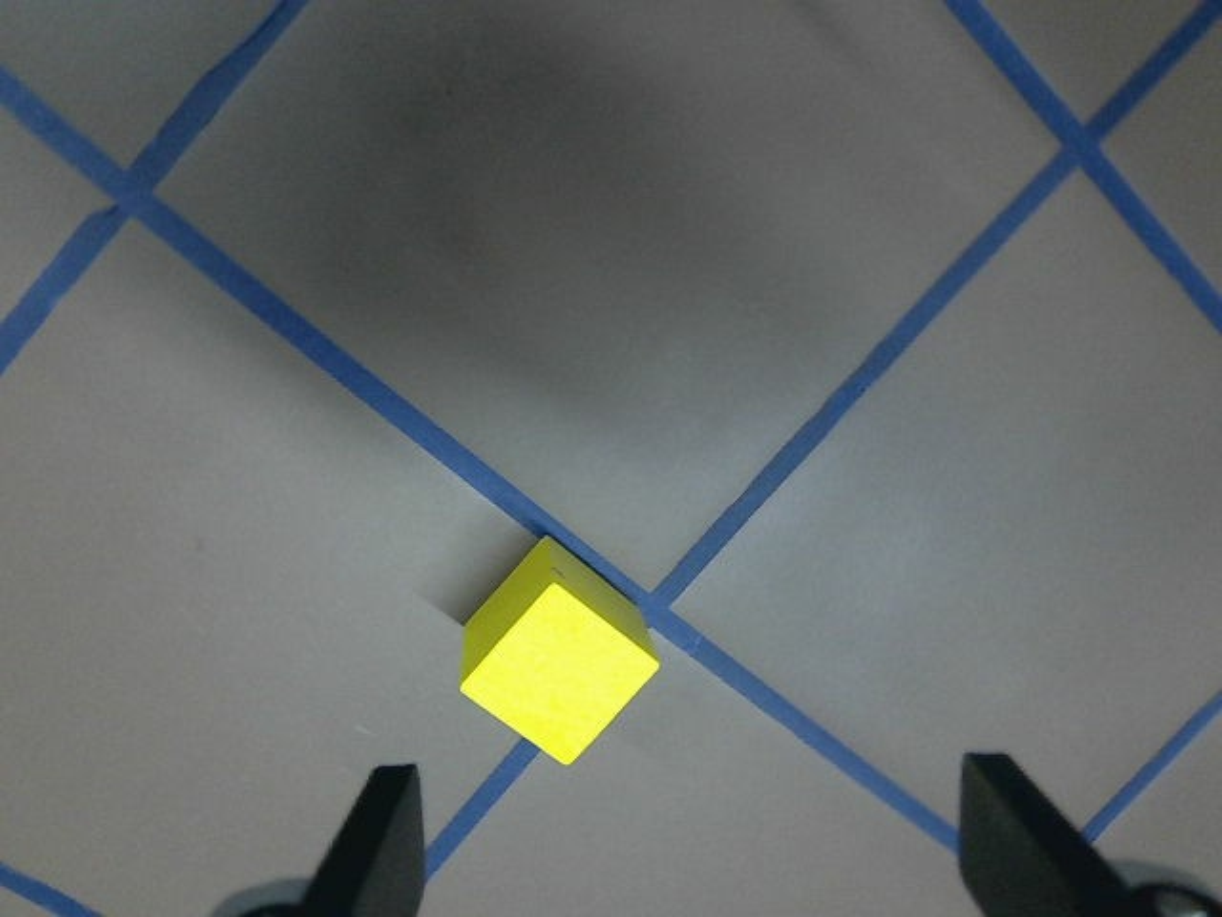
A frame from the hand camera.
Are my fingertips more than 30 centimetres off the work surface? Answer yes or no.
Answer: no
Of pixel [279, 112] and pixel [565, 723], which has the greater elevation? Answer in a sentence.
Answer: Pixel [565, 723] is higher.
